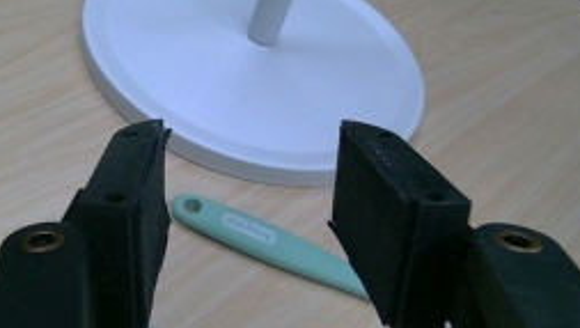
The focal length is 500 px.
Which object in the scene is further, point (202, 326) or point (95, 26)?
point (95, 26)

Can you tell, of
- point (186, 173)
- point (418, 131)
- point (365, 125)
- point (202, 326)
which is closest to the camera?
point (365, 125)

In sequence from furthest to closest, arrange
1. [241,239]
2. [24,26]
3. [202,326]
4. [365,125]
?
[24,26] > [241,239] > [202,326] > [365,125]

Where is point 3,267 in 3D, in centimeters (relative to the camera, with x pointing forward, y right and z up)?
(6.4, -3.9, -1.4)

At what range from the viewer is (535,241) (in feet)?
0.257

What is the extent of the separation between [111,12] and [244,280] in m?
0.170

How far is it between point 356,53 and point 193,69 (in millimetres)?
112

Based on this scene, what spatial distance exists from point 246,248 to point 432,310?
0.129 metres

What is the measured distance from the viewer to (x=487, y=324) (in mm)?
71

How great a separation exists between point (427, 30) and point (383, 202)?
1.104 ft

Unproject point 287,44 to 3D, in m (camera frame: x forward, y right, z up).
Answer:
(0.306, -0.002, 0.072)

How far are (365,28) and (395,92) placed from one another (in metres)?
0.063

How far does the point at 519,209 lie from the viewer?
29.3 centimetres

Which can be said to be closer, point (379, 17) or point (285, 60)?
point (285, 60)

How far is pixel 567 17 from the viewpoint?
0.497 meters

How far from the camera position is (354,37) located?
1.095 feet

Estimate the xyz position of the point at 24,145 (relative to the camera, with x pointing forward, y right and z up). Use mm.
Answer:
(209, -119, 8)

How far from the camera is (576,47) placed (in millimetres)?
460

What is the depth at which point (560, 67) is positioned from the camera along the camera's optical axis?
16.70 inches

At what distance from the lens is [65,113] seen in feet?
0.748

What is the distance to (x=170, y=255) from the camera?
200 millimetres

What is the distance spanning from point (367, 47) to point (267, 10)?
3.15 inches

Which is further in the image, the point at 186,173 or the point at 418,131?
the point at 418,131
